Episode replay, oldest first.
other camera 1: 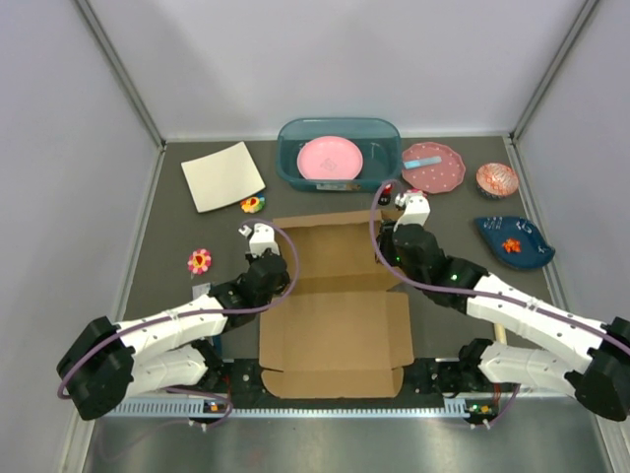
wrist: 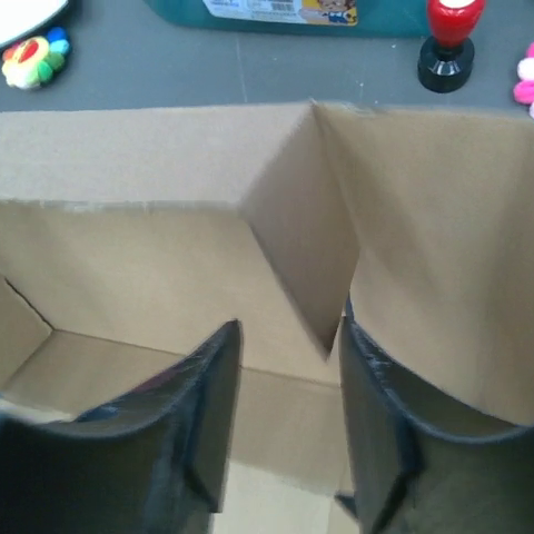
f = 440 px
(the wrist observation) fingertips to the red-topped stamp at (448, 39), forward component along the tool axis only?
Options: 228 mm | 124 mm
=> 228 mm
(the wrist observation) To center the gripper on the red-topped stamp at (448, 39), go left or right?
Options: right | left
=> right
